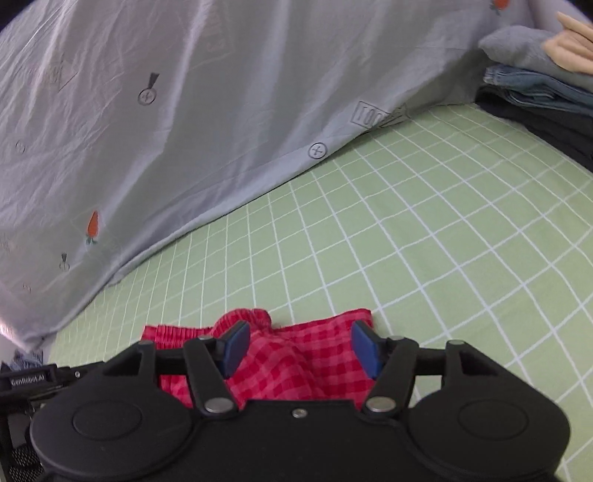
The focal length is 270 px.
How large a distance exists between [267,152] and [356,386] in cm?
37.7

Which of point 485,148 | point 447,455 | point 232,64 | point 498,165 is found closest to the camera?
point 447,455

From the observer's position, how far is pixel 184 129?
1.238 ft

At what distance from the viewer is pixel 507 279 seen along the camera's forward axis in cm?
18.2

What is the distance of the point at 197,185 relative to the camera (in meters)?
0.447

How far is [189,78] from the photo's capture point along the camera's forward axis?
32.0cm

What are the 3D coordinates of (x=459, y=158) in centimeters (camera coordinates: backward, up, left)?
(-29.6, 12.5, -20.3)

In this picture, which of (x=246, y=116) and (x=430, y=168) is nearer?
(x=430, y=168)

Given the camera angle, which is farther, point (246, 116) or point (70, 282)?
point (70, 282)

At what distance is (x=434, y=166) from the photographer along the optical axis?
307 mm

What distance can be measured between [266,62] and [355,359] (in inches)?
15.43

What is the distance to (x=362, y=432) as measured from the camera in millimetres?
47

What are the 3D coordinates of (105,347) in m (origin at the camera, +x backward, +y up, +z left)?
(-0.370, -0.161, 0.342)

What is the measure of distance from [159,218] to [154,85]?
0.247 m

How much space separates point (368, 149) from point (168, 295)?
1.241 ft

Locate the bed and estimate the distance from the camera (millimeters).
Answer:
(148, 130), 360 millimeters

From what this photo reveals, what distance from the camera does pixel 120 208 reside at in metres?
0.425

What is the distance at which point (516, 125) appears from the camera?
0.932ft
